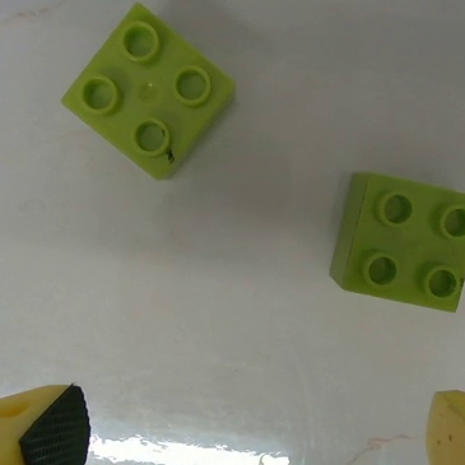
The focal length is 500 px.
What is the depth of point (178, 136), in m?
0.12
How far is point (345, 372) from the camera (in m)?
0.15
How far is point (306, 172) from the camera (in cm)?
14.6
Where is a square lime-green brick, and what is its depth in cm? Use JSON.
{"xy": [148, 92], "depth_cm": 12.3}
